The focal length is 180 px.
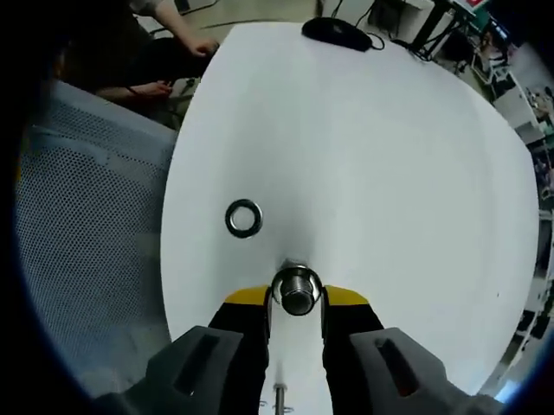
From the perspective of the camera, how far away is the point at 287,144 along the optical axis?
175 millimetres

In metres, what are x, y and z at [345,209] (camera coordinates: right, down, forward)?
(0.054, 0.002, 0.168)

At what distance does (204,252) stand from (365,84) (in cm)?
27.8

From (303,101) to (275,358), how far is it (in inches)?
11.41

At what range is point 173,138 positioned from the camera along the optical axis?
0.180 m

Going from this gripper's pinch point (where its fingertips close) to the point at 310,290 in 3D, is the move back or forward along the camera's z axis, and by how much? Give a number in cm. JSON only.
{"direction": "back", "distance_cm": 1.9}

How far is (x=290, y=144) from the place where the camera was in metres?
0.175

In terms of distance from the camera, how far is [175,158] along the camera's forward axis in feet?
0.572

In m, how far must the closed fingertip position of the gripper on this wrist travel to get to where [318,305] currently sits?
0.053

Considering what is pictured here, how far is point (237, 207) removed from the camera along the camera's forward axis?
0.546ft

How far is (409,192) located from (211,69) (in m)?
0.305

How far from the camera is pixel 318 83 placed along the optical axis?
0.604 feet

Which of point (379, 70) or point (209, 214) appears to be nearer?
point (209, 214)

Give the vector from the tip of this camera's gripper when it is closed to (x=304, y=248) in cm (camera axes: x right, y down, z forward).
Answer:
(0.3, -1.8, 3.7)

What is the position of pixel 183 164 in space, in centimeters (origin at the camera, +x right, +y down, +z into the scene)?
(-11.6, -4.7, 17.3)

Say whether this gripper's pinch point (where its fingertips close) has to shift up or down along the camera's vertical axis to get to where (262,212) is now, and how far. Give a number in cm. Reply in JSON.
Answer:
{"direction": "up", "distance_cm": 5.1}

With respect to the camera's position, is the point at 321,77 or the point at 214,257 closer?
the point at 214,257

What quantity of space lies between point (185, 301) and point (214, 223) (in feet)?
0.317

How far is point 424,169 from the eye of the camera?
17.2cm

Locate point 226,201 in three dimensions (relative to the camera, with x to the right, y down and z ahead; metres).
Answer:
(-0.060, -0.006, 0.169)

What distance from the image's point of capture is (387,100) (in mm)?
182

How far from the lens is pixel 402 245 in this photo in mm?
164

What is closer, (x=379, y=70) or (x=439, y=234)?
(x=439, y=234)

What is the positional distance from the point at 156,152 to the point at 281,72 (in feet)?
0.604

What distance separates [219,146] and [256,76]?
10.8cm
